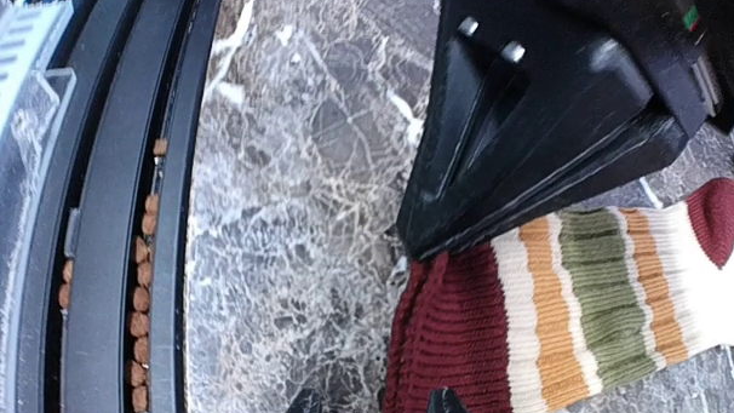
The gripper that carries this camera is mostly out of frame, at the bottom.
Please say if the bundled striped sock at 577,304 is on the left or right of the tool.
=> right
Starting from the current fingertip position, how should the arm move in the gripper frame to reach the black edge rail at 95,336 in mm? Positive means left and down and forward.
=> [87, -4, 12]
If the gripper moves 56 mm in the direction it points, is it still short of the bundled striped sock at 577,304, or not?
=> No
